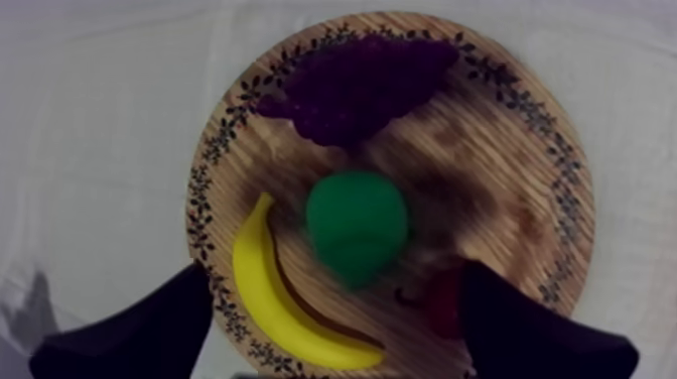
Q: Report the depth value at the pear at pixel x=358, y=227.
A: 21.7 centimetres.
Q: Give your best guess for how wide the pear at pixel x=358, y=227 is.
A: 6.4 centimetres.
